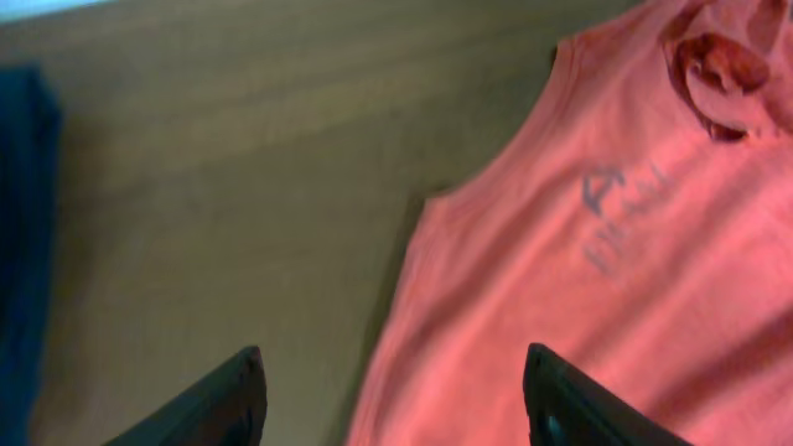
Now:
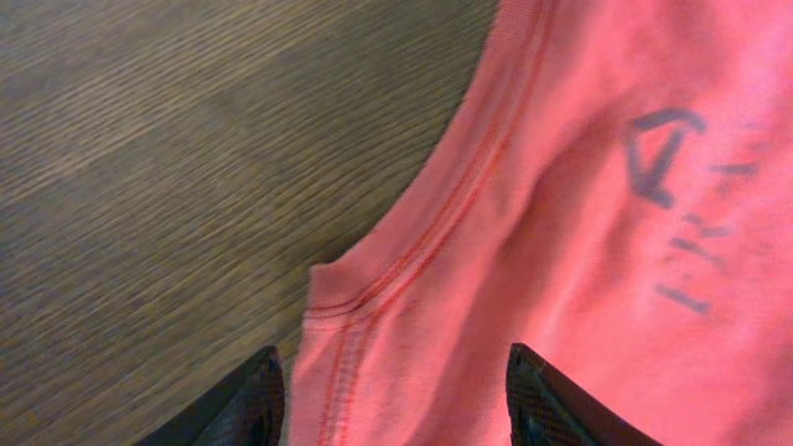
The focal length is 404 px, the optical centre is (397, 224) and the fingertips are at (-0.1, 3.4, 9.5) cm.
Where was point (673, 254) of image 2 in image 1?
[595, 239]
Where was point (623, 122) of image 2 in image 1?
[586, 170]
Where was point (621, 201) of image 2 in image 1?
[576, 207]
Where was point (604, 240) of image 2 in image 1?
[563, 223]
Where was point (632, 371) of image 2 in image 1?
[563, 288]
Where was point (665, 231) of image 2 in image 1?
[595, 227]
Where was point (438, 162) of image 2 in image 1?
[496, 167]
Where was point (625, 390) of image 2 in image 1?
[557, 297]
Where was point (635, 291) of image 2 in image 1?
[573, 251]
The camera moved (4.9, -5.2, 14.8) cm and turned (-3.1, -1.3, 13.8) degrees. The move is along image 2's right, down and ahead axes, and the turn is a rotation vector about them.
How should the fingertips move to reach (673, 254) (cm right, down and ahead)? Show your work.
Same point in image 1: (595, 239)
Lens distortion: small
Corrected for the turn = (595, 239) rotated by (3.1, 1.3, -13.8) degrees = (602, 168)
Parallax in y = 168 - 254 = -86 px
Pixels from centre = 168 - 224 = -56 px
Depth = (focal length · move down - pixels from centre · move ahead) / parallax = (404 · (-5.2) - (-56) · 14.8) / (-86) = (-2100.8 - (-828.8)) / (-86) = -1272 / (-86) = 14.8 cm
Right of the camera ≈ 10.3 cm
Down from the camera ≈ 1.1 cm
Offset = (right, down, depth) - fingertips = (10.3, 1.1, 14.8) - (-0.1, 3.4, 9.5) = (10.4, -2.3, 5.3) cm
Is that point where the fingertips would close? no
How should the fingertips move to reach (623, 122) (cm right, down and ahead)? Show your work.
Same point in image 1: (586, 170)
Lens distortion: small
Corrected for the turn = (586, 170) rotated by (3.1, 1.3, -13.8) degrees = (578, 101)
Parallax in x = 578 - 623 = -45 px
Pixels from centre = 578 - 397 = 181 px
Depth = (focal length · move right - pixels from centre · move ahead) / parallax = (404 · 4.9 - 181 · 14.8) / (-45) = (1979.6 - 2678.8) / (-45) = -699.2 / (-45) = 15.5 cm
Right of the camera ≈ 8.8 cm
Down from the camera ≈ -4.0 cm
Offset = (right, down, depth) - fingertips = (8.8, -4.0, 15.5) - (-0.1, 3.4, 9.5) = (8.9, -7.4, 6.0) cm
Is that point where the fingertips would close? no
